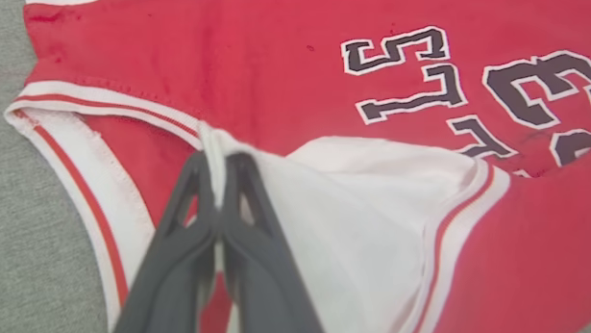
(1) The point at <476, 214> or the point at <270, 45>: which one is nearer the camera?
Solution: point at <476, 214>
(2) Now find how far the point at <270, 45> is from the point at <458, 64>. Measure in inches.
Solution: 4.2
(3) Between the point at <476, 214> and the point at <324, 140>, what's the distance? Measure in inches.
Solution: 2.7
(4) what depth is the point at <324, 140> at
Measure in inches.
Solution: 8.4
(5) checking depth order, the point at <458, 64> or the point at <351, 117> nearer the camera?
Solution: point at <351, 117>
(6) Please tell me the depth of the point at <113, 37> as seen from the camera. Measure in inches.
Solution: 8.8
